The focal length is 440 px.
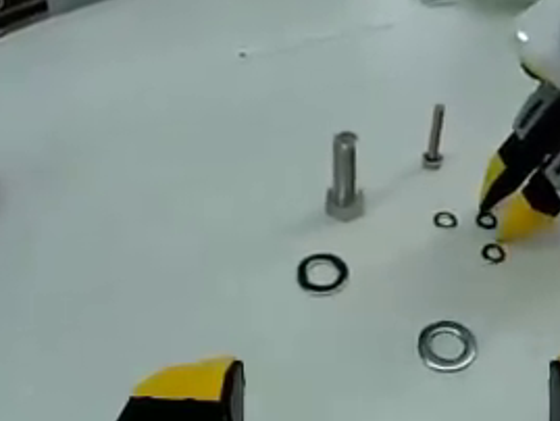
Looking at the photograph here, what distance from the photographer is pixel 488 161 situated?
1.238ft

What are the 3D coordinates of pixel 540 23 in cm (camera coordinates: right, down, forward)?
(14.2, -10.5, 20.0)

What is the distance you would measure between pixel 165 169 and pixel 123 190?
4.6cm

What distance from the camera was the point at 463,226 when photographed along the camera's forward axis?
32.2cm

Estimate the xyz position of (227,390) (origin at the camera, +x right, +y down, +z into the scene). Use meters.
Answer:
(-0.014, 0.041, 0.097)

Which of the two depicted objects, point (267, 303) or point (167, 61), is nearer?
point (267, 303)

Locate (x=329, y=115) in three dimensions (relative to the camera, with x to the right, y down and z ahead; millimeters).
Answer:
(52, -100, 459)

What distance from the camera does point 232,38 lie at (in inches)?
25.90

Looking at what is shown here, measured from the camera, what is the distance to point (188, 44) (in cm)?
65.3

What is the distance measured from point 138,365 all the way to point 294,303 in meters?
0.112

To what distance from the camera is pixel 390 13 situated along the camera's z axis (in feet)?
2.326

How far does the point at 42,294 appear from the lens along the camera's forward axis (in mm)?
309

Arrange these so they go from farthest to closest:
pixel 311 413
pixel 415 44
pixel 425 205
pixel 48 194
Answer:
1. pixel 415 44
2. pixel 48 194
3. pixel 425 205
4. pixel 311 413

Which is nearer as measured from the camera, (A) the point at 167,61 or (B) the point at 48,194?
(B) the point at 48,194

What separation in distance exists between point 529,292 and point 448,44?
17.89 inches

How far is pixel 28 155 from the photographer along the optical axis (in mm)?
460

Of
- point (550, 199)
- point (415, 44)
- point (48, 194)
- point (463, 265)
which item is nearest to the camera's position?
point (550, 199)

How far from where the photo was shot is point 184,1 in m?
0.864

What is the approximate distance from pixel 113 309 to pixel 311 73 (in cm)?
37.7

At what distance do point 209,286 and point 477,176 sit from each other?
247mm

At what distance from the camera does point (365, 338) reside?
26.2cm

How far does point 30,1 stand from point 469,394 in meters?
4.950

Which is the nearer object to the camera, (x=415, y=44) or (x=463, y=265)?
(x=463, y=265)
